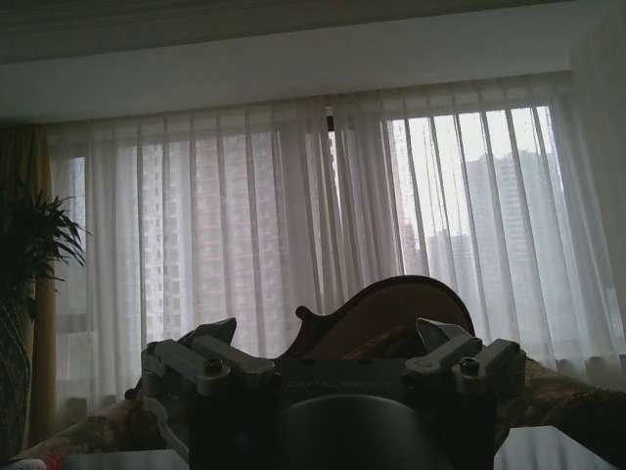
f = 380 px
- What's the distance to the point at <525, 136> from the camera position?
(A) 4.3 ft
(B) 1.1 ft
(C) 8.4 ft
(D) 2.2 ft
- (C) 8.4 ft
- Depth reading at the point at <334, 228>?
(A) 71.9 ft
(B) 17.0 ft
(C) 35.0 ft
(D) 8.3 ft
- (D) 8.3 ft
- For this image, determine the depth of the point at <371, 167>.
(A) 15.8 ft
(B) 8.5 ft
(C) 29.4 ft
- (B) 8.5 ft
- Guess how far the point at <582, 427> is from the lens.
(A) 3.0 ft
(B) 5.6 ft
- (A) 3.0 ft
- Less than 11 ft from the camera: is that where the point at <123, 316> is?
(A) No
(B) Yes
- (B) Yes
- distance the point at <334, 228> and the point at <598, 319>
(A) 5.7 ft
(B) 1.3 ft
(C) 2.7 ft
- (A) 5.7 ft
